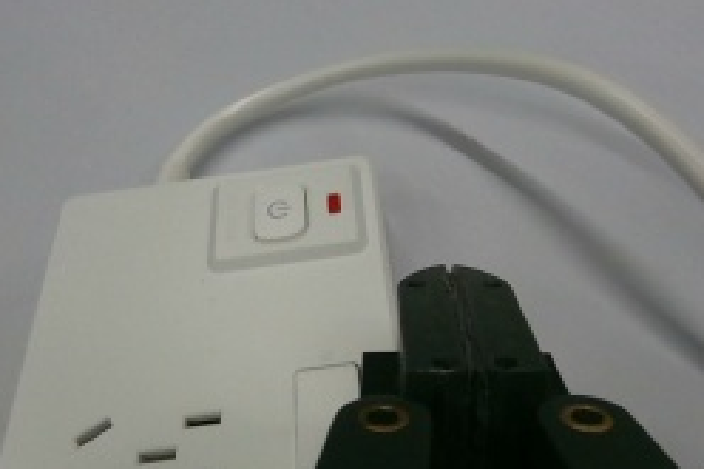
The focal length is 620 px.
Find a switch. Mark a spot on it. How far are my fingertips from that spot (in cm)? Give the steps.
Where the fingertips would meet: at (445, 314), depth: about 11.2 cm
Switch: at (279, 197), depth: about 15.5 cm
Forward = object depth - fingertip depth = 15.5 - 11.2 = 4.3 cm
Right of the fingertips: about -3.8 cm
Down from the fingertips: about -2.7 cm
Total distance = sqrt(forward^2 + right^2 + down^2) = sqrt(4.3^2 + (-3.8)^2 + (-2.7)^2) = 6.3 cm
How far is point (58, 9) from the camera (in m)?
0.262
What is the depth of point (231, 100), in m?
0.220
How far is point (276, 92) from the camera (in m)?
0.203
